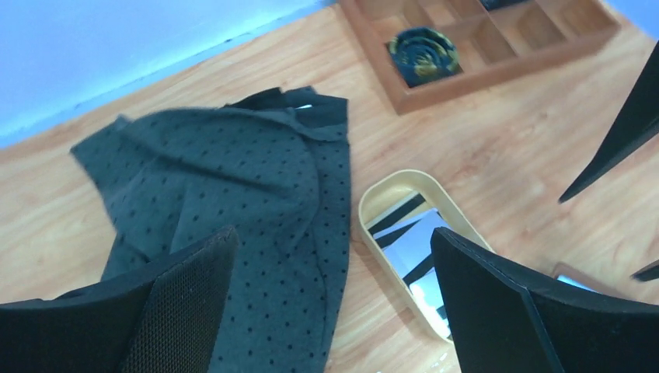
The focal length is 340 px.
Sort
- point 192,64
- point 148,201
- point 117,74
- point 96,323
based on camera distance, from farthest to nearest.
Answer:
point 192,64
point 117,74
point 148,201
point 96,323

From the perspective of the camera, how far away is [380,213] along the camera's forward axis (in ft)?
1.33

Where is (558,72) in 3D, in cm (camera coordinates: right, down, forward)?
(33.8, -17.8, 50.3)

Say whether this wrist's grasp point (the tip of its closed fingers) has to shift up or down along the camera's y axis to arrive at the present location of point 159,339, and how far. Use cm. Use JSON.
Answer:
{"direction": "down", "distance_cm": 2.0}

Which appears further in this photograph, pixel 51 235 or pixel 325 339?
pixel 51 235

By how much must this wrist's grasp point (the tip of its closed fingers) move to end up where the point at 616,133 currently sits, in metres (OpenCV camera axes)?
(0.163, -0.051, 0.042)

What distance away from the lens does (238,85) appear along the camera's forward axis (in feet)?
1.55

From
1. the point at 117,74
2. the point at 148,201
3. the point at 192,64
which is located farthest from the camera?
the point at 192,64

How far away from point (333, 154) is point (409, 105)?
127 mm

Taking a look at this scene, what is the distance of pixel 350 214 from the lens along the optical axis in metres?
0.40

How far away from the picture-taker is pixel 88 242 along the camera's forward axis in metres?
0.38

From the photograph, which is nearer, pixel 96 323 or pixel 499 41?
pixel 96 323

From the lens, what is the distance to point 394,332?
0.36m

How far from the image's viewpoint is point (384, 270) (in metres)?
0.37

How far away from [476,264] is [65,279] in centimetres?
43.4

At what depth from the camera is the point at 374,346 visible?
1.151 feet

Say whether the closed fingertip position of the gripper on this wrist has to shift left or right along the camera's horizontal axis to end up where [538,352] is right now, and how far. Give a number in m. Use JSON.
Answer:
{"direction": "right", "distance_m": 0.044}

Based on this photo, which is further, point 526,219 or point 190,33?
point 190,33

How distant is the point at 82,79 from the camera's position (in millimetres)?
423

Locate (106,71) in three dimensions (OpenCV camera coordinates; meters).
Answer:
(-0.300, -0.154, 0.433)

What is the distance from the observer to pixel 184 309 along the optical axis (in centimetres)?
9.8

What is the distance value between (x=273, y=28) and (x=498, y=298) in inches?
20.85

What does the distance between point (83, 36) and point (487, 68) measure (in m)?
0.49

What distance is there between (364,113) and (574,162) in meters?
0.29

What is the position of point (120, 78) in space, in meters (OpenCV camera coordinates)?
(-0.293, -0.152, 0.451)

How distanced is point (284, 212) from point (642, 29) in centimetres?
65.6

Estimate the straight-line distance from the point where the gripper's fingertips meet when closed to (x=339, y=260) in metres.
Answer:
0.23
